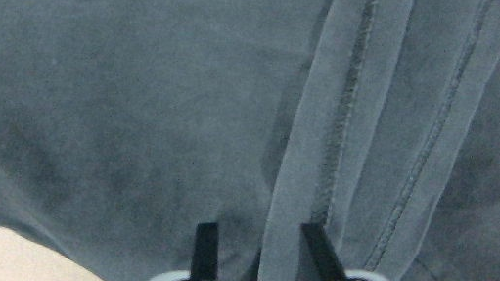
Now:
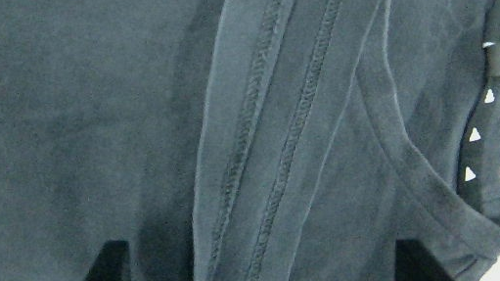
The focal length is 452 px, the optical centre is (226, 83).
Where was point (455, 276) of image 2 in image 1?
out of view
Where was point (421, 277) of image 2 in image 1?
on the gripper
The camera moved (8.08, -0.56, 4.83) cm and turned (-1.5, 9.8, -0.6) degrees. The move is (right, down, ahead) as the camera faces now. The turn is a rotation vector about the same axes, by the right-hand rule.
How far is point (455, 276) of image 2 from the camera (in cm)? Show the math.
Same point in image 1: out of view, so can't triangulate
Estimated depth ≈ 20.9 cm
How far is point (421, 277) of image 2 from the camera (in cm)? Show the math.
Same point in image 1: it moves with the camera, so can't triangulate
Estimated depth ≈ 12.5 cm
